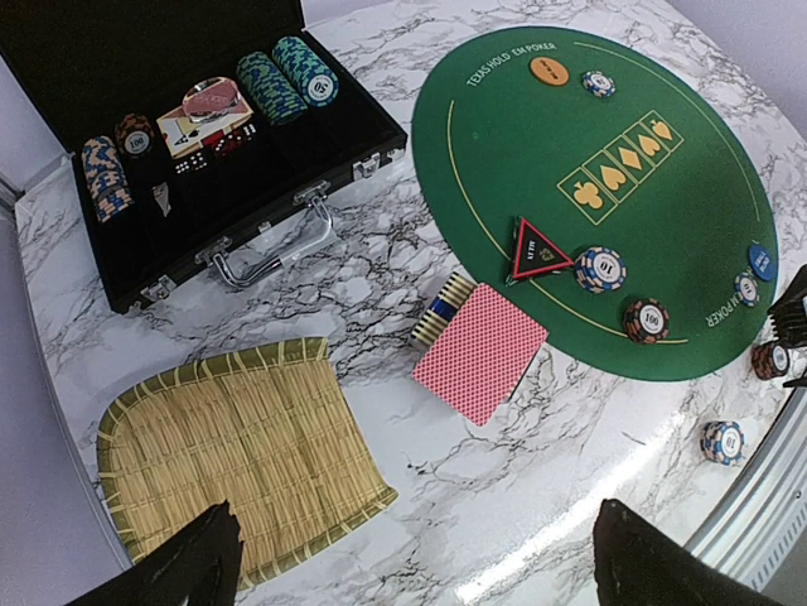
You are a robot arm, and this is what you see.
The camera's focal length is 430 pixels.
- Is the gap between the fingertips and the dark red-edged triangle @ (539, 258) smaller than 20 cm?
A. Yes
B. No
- B
